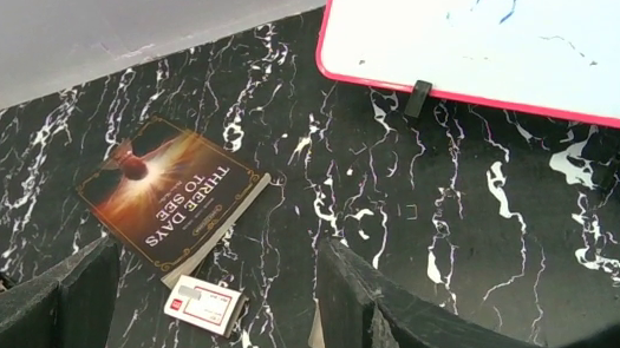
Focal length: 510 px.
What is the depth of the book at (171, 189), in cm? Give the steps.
Real size ≈ 14.3 cm
Edges: (123, 242), (215, 143)
Size in pixels = sqrt((215 - 123)^2 + (242 - 143)^2) = 135 px
Depth = focal length * real size / size in pixels = 510 * 14.3 / 135 = 54.0 cm
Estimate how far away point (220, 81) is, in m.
0.626
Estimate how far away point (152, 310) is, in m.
0.481
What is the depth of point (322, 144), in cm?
50.3
